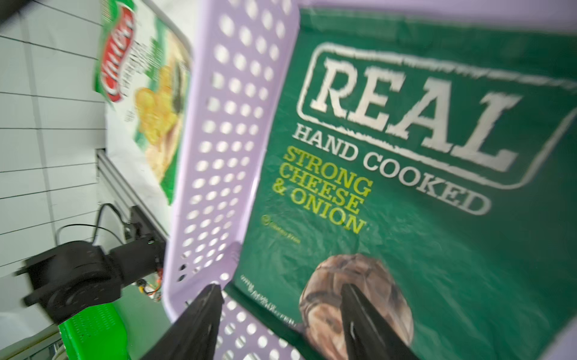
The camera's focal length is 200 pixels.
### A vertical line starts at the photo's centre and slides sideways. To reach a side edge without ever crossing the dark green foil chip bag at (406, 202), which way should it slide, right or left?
Left.

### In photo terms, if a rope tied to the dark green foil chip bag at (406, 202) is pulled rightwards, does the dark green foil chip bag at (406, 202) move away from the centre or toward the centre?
Away from the centre.

